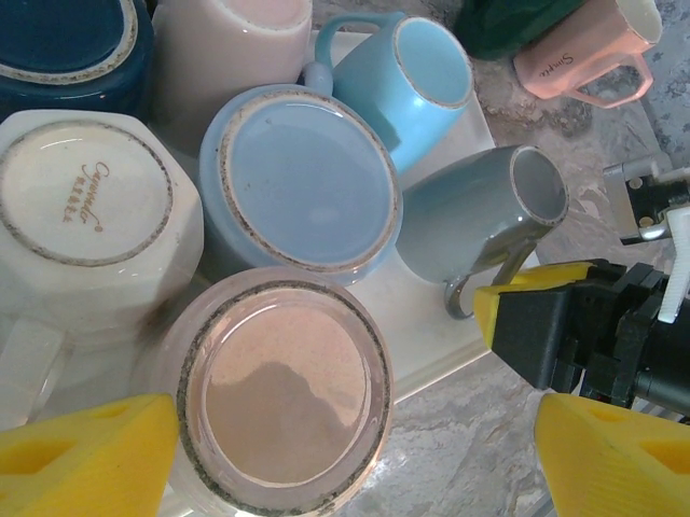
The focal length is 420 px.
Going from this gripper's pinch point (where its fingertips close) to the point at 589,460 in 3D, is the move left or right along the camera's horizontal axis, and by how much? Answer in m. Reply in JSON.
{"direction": "right", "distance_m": 0.040}

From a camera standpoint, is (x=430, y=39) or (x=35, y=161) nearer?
(x=35, y=161)

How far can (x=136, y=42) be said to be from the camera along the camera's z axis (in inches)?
6.68

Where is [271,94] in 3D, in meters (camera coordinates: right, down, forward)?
(-0.037, -0.076, 0.195)

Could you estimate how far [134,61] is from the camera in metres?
0.168

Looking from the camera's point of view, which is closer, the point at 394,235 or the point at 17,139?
the point at 17,139

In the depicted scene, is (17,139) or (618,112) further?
(618,112)

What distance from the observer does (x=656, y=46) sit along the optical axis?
2.065 feet

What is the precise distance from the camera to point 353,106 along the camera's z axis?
0.236 meters

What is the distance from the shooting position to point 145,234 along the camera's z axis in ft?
0.427

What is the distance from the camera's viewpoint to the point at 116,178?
0.130m

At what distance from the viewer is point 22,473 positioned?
0.062 metres

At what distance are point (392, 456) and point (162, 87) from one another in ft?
0.850

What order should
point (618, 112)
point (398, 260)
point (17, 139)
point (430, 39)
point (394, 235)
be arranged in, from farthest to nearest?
1. point (618, 112)
2. point (398, 260)
3. point (430, 39)
4. point (394, 235)
5. point (17, 139)

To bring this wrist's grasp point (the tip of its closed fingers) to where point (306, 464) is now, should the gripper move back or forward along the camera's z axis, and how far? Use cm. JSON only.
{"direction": "forward", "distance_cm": 3.9}

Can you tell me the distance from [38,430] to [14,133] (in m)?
0.093

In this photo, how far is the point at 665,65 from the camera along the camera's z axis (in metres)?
0.624

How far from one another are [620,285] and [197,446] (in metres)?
0.205

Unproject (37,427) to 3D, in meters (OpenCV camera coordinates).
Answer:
(-0.055, 0.029, 0.073)

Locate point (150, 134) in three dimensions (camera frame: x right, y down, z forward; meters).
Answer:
(-0.066, -0.041, 0.139)

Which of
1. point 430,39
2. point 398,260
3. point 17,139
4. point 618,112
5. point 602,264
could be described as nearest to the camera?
point 17,139

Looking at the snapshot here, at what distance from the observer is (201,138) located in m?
0.238

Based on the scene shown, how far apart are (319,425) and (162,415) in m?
0.061

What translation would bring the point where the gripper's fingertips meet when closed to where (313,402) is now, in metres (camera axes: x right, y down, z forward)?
(-0.013, 0.012, 0.045)

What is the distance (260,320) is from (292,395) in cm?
2.6

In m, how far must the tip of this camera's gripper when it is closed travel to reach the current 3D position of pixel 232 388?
0.050

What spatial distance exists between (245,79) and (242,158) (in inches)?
1.76
